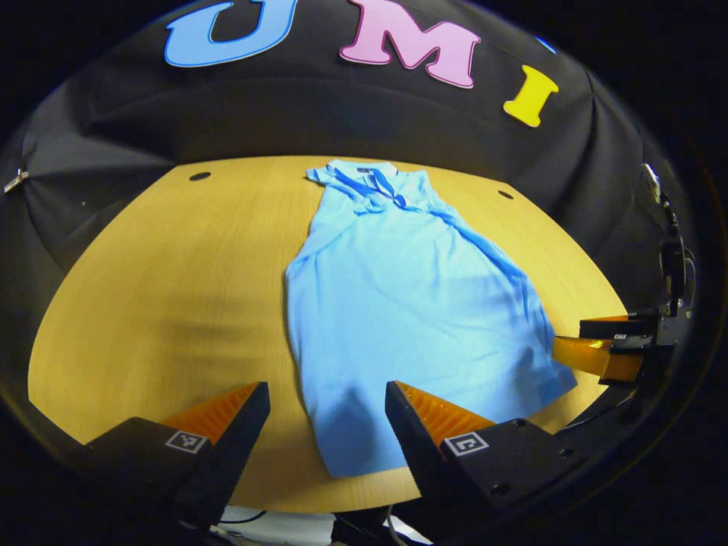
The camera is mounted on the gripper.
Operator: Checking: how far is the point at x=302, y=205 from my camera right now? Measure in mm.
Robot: About 360 millimeters from the camera.
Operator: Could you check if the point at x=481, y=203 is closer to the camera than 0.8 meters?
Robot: yes
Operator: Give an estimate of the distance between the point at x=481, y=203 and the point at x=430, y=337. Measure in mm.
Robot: Just about 433 millimeters.
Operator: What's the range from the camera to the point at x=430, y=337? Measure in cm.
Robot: Estimated at 21.5 centimeters.
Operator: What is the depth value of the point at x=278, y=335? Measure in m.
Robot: Roughly 0.193 meters from the viewpoint.
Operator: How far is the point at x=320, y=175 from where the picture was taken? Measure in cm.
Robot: I'd say 43.4 centimeters.
